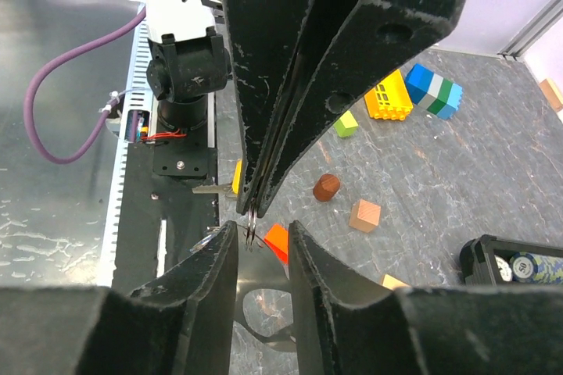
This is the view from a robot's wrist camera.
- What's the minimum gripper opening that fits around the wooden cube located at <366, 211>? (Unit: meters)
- 0.036 meters
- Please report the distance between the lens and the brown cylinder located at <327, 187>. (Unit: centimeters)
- 44.8 centimeters
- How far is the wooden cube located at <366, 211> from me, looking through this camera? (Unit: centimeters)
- 44.4 centimeters
